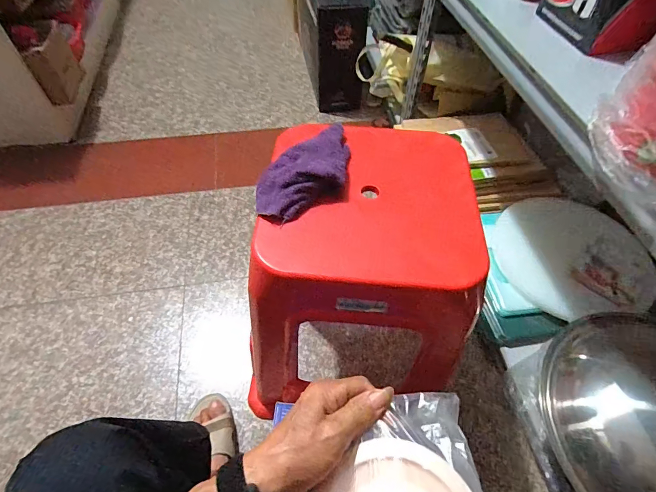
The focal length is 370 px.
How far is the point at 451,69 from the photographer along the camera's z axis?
3.917 ft

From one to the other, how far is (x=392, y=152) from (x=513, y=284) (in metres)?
0.519

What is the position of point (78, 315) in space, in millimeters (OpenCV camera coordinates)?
(-623, 174, 929)

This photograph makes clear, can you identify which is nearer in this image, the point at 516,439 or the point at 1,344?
the point at 516,439

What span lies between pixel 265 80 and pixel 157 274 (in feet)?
3.216

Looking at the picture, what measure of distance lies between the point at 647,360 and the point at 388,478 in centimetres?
56.7

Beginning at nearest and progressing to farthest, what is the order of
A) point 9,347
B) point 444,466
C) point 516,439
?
point 444,466 → point 516,439 → point 9,347

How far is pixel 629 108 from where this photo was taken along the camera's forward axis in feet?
1.504

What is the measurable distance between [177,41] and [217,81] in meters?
0.383

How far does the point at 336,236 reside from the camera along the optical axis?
0.506 metres

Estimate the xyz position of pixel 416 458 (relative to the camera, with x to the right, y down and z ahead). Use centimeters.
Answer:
(7.4, 17.7, 31.1)

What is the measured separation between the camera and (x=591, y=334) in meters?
0.703

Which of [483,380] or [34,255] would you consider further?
[34,255]

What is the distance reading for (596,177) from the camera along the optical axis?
0.527m

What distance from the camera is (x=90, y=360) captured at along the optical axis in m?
0.861

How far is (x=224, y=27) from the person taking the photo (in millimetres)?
1842

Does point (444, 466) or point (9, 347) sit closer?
point (444, 466)

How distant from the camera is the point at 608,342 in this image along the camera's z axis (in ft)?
2.218

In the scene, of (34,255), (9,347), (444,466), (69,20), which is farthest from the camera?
(69,20)

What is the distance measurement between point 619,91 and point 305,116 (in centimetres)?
109.7

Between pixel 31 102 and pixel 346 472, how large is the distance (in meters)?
1.519

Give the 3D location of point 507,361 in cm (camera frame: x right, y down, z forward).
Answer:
(39.5, 25.4, 82.2)

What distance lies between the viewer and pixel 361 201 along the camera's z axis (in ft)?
1.725
